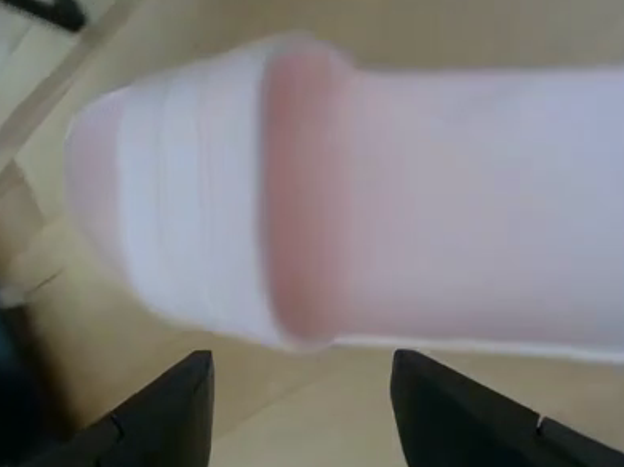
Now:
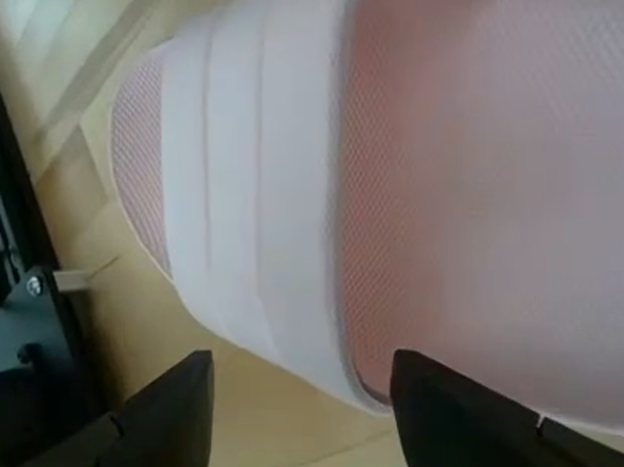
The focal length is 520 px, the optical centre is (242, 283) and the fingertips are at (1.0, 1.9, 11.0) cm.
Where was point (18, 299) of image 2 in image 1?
out of view
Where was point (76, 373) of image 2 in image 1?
[23, 379]
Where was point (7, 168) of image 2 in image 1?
out of view
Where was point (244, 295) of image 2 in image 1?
[192, 281]
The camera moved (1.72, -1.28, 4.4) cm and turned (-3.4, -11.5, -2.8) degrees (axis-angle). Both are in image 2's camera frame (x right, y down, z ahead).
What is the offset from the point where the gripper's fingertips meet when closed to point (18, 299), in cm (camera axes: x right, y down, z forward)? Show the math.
In image 1: out of view, so can't triangulate
Depth ≈ 25.8 cm
Right of the camera = (x - centre x) · depth / focal length = (18 - 242) · 25.8 / 520 = -11.1 cm
Down from the camera = (y - centre y) · depth / focal length = (299 - 283) · 25.8 / 520 = 0.8 cm
From the fingertips = (right, down, depth) - fingertips = (-11.1, 0.8, 25.8) - (1.0, 1.9, 11.0) = (-12.1, -1.1, 14.8) cm
Would closing now pinch that exact spot? no
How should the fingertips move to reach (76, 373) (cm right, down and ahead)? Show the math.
In image 1: (23, 379)
Lens distortion: small
Without the rotation = (23, 379) rotated by (3.4, 11.5, 2.8) degrees = (136, 335)
Shift in x = 136 - 76 = 60 px
Pixels from centre = 136 - 242 = -106 px
Depth = (focal length · move right - pixels from centre · move ahead) / shift = (520 · 1.72 - (-106) · 4.4) / 60 = (894.4 - (-466.4)) / 60 = 1360.8 / 60 = 22.7 cm
Right of the camera = (x - centre x) · depth / focal length = (76 - 242) · 22.7 / 520 = -7.2 cm
Down from the camera = (y - centre y) · depth / focal length = (373 - 283) · 22.7 / 520 = 3.9 cm
From the fingertips = (right, down, depth) - fingertips = (-7.2, 3.9, 22.7) - (1.0, 1.9, 11.0) = (-8.2, 2.0, 11.7) cm
Would closing now pinch that exact spot? no
